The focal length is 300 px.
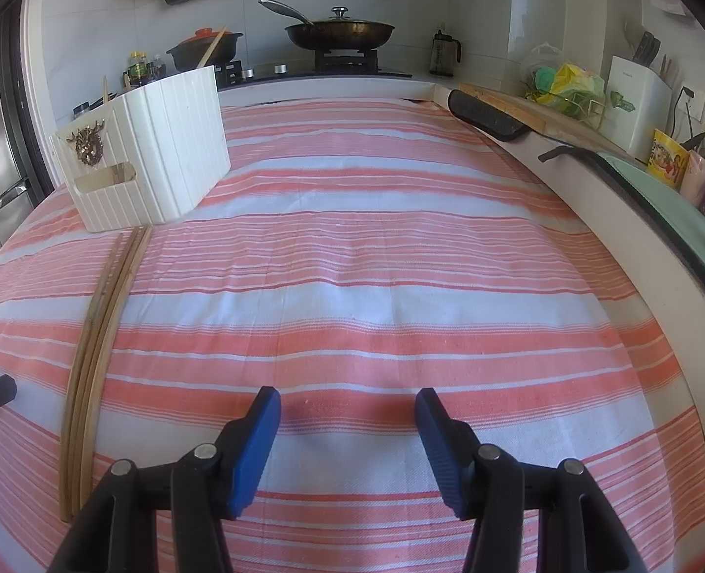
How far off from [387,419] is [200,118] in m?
0.278

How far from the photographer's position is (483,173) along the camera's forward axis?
296 mm

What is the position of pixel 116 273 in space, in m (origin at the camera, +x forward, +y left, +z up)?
(0.178, 0.178, 0.014)

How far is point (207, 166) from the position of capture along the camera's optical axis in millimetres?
249

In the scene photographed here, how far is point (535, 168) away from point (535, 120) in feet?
0.209

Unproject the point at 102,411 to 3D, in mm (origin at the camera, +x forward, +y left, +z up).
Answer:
(106, 130, -62)

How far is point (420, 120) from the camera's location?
0.449m

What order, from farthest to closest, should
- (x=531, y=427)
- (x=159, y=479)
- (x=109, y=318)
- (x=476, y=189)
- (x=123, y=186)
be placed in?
(x=476, y=189) > (x=123, y=186) > (x=109, y=318) > (x=531, y=427) > (x=159, y=479)

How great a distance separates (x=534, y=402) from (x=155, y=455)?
176 mm

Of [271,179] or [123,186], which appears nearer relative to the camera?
[123,186]

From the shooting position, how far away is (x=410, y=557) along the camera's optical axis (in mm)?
74

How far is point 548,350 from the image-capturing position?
13.7 centimetres

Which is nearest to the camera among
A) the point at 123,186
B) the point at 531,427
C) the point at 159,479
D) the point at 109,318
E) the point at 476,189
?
the point at 159,479

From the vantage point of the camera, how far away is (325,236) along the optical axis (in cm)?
20.0

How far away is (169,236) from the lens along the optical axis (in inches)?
8.20

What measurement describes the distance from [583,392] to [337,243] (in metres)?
0.173

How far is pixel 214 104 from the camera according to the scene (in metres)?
0.236

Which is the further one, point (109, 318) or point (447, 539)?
point (109, 318)

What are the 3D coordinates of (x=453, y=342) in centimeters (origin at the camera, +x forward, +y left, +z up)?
(14.2, -5.0, -2.7)

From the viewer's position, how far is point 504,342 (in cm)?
14.2

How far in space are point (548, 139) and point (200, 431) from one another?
39.3 centimetres

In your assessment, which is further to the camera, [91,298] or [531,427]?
[91,298]

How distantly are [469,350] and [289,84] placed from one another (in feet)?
2.160
